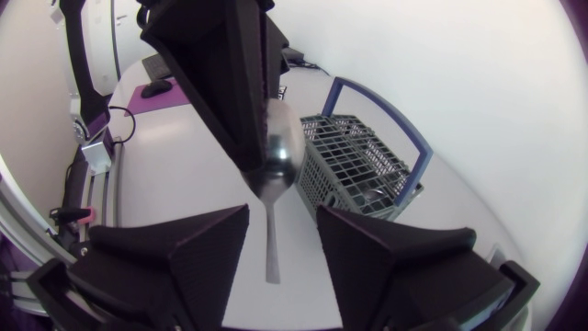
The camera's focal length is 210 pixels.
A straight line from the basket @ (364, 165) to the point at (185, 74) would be 0.282 meters long.
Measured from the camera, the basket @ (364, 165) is 0.302 meters away.
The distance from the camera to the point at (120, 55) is 1.846 meters.
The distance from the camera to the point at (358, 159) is 0.311 meters.
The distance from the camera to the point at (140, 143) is 0.434 meters.
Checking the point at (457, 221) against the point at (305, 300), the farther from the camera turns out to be the point at (457, 221).
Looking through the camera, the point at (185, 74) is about 0.076 meters away.
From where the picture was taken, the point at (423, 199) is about 0.429 meters away.
